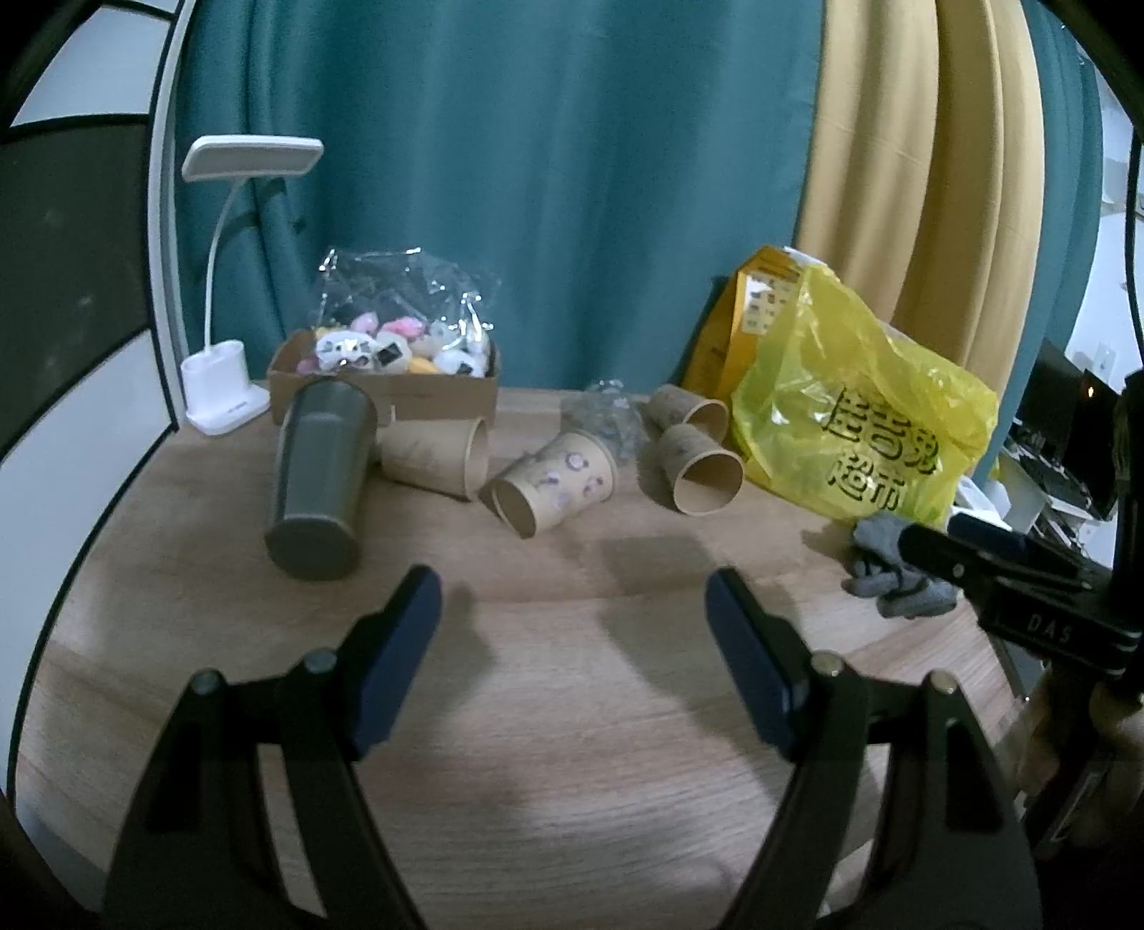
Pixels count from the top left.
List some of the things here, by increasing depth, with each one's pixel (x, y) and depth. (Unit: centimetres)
grey tumbler: [328, 429]; 29.0 cm
brown paper cup: [451, 457]; 34.3 cm
brown paper cup: [575, 471]; 34.6 cm
grey glove: [878, 570]; 34.7 cm
plush toy: [334, 350]; 37.5 cm
white desk lamp: [221, 397]; 39.0 cm
plush toy: [367, 322]; 40.7 cm
plush toy: [393, 353]; 41.0 cm
cardboard box: [412, 396]; 43.1 cm
yellow plastic bag: [835, 415]; 43.2 cm
plush toy: [411, 328]; 43.5 cm
clear plastic bag: [415, 310]; 44.0 cm
brown paper cup: [703, 476]; 44.5 cm
plush toy: [454, 360]; 45.8 cm
plush toy: [438, 335]; 46.2 cm
brown paper cup: [669, 405]; 52.3 cm

